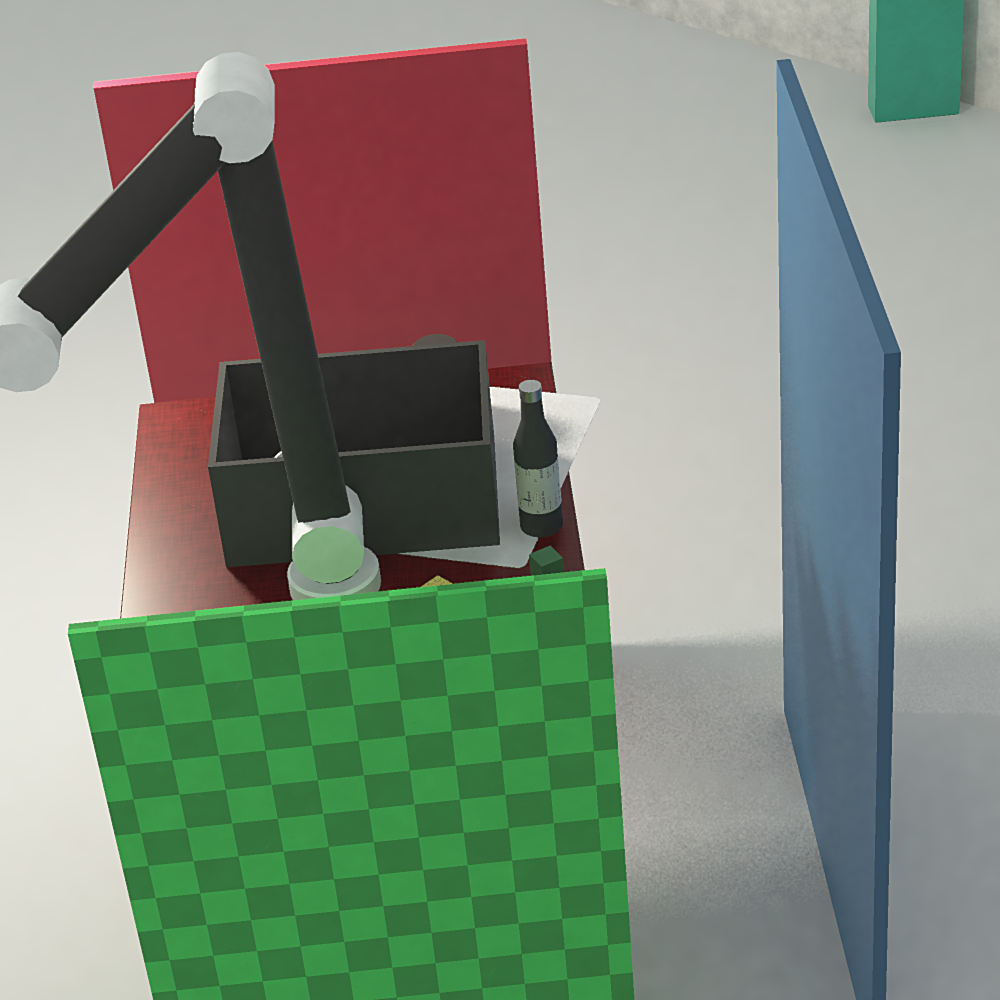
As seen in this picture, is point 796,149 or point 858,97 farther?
point 858,97

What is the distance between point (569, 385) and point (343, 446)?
5.078 ft

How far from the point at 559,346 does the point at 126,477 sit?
95.9 centimetres

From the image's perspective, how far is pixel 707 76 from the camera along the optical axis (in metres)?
6.146

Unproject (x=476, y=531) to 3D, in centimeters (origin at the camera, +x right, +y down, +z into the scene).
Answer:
(-3.2, 4.3, 335.4)

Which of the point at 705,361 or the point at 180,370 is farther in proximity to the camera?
the point at 705,361

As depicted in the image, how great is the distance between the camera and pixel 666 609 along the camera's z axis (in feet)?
14.577

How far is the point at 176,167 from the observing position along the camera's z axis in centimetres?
285.3

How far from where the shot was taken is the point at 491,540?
336.4 centimetres

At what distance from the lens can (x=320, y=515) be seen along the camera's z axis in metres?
3.206

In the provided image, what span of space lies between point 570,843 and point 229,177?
974 mm

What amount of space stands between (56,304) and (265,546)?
0.622m

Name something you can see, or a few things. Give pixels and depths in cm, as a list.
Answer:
- block (545, 562): 327.6 cm

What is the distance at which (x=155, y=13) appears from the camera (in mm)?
6708

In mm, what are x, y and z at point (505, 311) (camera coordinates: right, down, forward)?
(9, -303, 3934)

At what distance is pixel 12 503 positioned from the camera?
4873 mm

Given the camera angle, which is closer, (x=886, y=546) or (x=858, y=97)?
(x=886, y=546)

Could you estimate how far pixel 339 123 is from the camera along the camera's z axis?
3718 millimetres
